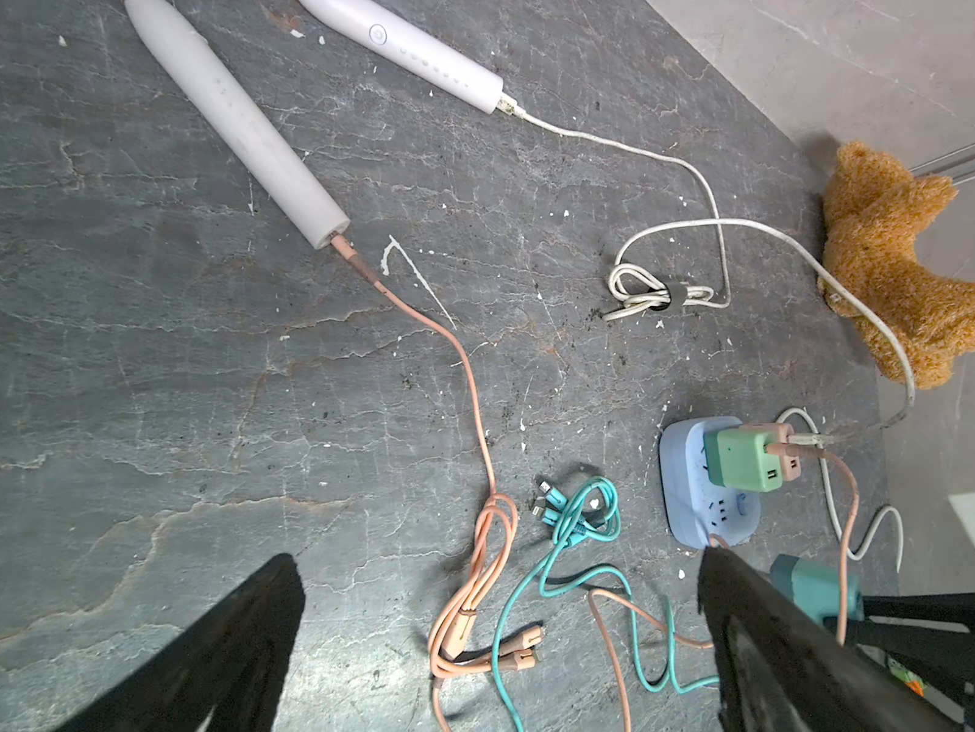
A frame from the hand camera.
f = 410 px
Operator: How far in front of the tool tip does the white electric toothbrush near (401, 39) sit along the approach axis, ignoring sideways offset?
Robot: 25.6 centimetres.
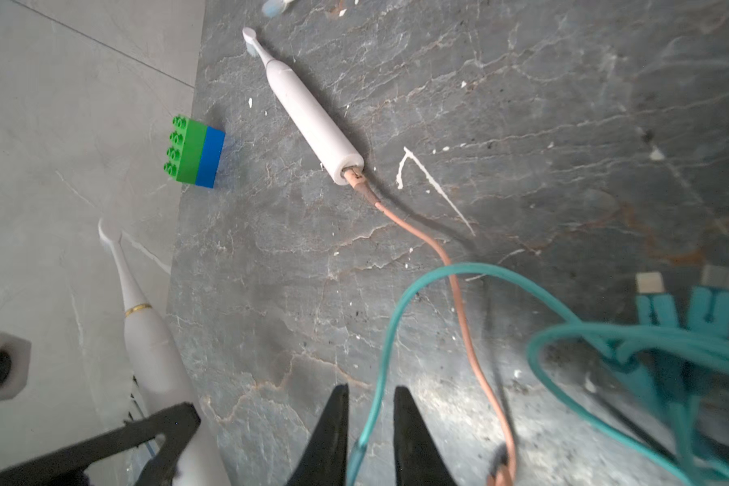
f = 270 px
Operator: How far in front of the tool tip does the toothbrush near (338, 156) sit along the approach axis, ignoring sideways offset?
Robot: 12.2 centimetres.
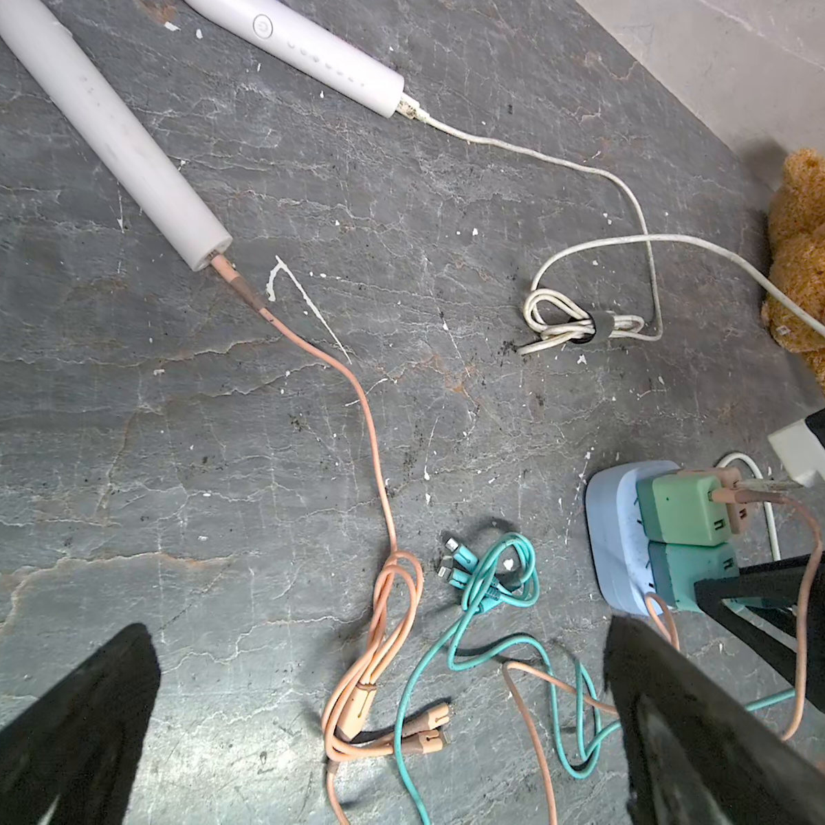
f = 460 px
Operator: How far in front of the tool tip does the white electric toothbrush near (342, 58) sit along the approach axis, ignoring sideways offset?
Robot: 26.5 centimetres.
